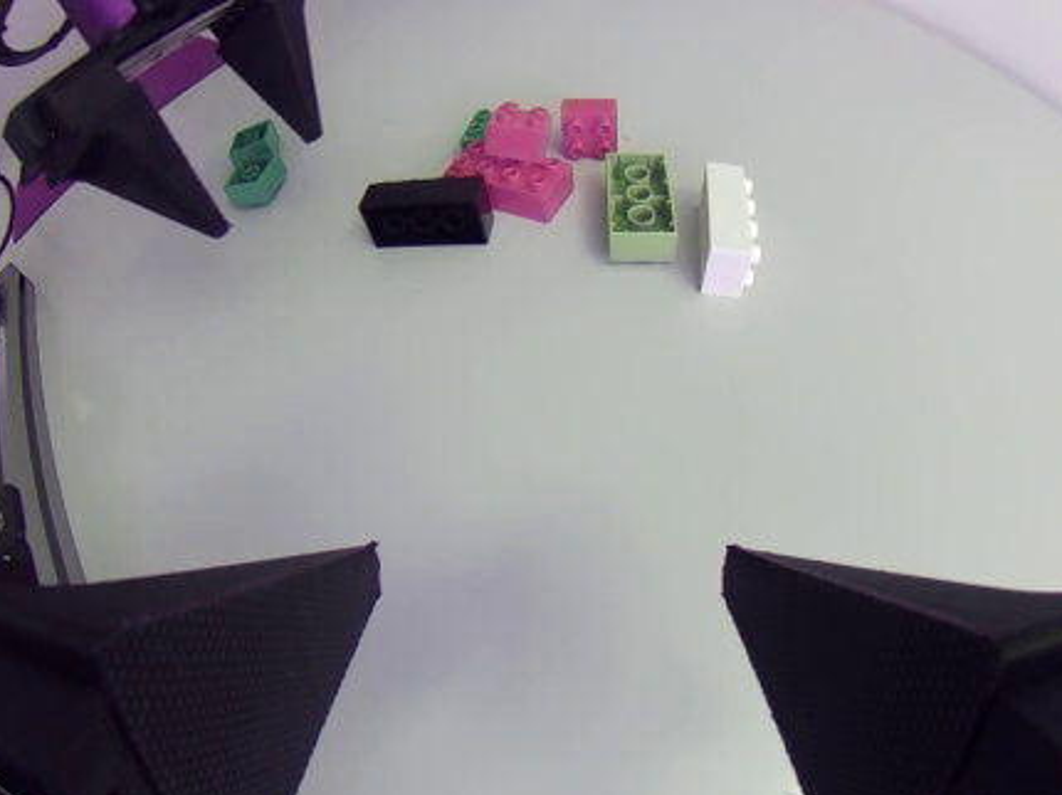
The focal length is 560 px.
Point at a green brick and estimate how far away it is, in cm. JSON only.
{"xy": [643, 225], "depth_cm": 24.6}
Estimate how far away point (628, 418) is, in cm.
22.5
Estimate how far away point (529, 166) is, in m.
0.272
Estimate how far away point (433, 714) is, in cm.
17.8
